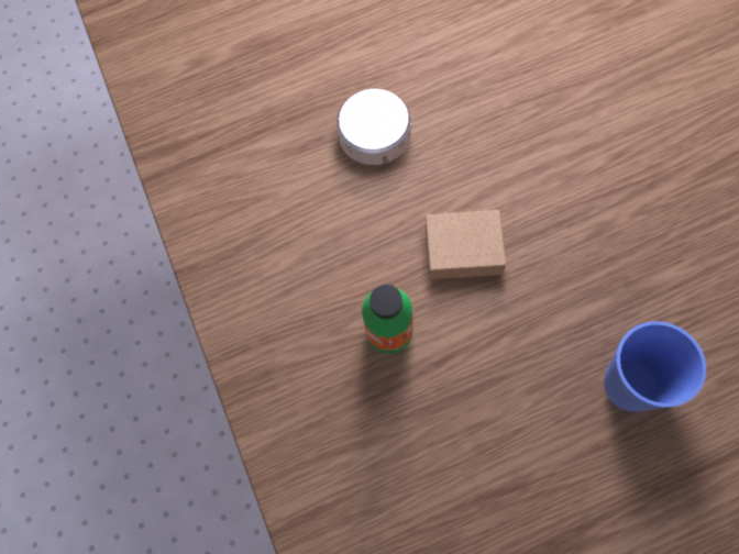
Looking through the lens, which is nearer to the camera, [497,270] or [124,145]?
[497,270]

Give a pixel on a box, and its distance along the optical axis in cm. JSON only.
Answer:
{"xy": [465, 244], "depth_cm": 74.8}

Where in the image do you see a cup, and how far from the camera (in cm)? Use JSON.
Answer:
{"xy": [654, 368], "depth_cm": 70.8}

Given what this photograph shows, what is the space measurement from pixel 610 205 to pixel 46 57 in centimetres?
155.6

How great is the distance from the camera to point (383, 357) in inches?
29.17

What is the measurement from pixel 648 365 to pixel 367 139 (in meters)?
0.380

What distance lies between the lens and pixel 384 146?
2.585 feet

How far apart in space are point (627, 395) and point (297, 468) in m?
0.322

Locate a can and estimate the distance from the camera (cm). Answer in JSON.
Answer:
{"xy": [374, 126], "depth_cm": 79.7}

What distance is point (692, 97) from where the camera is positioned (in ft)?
2.712

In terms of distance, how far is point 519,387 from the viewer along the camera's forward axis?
72.2 cm

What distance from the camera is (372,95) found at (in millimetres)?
812

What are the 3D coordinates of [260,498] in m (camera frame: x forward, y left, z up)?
(0.699, 0.107, -0.217)

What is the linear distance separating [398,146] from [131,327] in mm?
953

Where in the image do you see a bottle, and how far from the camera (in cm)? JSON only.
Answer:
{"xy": [387, 319], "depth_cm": 65.9}

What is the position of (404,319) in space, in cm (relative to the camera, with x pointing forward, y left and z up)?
(67.0, -3.3, -4.0)

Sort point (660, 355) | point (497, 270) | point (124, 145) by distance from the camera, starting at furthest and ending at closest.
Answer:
point (124, 145) → point (497, 270) → point (660, 355)

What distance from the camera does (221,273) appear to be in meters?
0.785

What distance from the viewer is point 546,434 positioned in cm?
70.4

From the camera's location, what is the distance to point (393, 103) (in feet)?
2.646

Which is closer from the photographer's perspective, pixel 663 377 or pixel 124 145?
pixel 663 377
